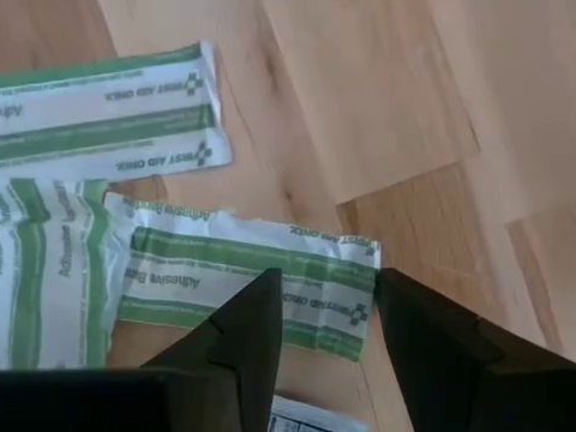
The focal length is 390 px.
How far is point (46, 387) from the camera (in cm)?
3.4
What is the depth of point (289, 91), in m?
0.11
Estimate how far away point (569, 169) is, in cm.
11.0
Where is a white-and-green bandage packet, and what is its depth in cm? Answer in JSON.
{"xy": [55, 240], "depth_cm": 10.8}
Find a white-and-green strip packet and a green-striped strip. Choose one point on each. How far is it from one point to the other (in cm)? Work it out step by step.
White-and-green strip packet: pixel (112, 120), depth ≈ 10.9 cm
Green-striped strip: pixel (167, 245), depth ≈ 11.0 cm
Offset across the image ≈ 3.9 cm
Depth offset = 11.0 - 10.9 = 0.1 cm
Distance = sqrt(offset across the image^2 + depth offset^2) = sqrt(3.9^2 + 0.1^2) = 3.9 cm
